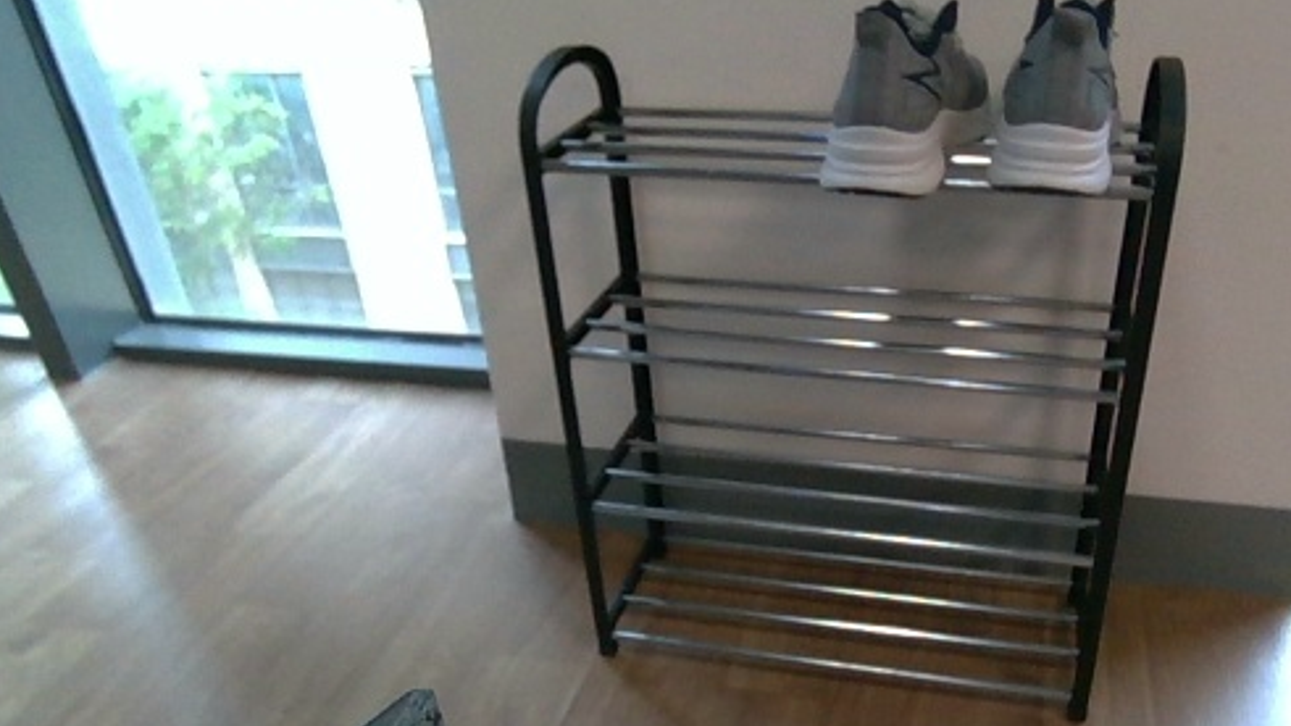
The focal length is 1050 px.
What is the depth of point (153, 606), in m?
1.204
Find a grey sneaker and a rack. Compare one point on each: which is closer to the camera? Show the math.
Grey sneaker: pixel (916, 96), depth ≈ 71.4 cm
Rack: pixel (929, 595), depth ≈ 116.5 cm
Depths: 71.4 < 116.5
Closer: grey sneaker
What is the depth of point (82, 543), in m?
1.321
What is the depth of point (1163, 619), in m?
1.112
